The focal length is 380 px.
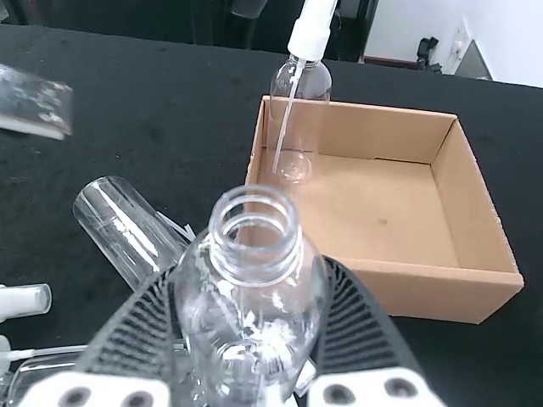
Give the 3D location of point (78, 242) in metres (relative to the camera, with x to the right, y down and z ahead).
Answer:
(-0.127, 0.030, 0.261)

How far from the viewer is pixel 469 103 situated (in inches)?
14.46

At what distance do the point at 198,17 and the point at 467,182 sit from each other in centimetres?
54.4

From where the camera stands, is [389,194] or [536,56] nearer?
[389,194]

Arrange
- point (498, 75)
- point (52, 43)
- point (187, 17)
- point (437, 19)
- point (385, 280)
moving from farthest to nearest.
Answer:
1. point (437, 19)
2. point (498, 75)
3. point (187, 17)
4. point (52, 43)
5. point (385, 280)

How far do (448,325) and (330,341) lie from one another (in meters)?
0.18

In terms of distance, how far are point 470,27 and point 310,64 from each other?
1.06 meters

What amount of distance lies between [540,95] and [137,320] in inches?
17.28

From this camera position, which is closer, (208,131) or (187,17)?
(208,131)

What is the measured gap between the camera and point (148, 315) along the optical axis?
98 millimetres

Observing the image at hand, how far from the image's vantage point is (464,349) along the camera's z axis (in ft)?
0.75

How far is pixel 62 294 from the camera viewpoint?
0.784 ft

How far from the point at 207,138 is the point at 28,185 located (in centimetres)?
13.8

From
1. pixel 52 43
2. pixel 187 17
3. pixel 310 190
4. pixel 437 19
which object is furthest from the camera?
pixel 437 19

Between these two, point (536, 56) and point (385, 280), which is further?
point (536, 56)

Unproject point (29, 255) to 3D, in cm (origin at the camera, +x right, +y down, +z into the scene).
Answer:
(-15.6, 3.7, 25.4)

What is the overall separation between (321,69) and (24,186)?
23.0cm

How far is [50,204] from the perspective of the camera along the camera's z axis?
0.28 m

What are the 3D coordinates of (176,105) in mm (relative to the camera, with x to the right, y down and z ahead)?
(-80, -83, 344)

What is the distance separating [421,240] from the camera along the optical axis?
26.9 cm

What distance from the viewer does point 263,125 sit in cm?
28.9

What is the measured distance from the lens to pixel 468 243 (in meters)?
0.25

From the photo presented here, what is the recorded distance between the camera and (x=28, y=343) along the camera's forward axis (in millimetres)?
221
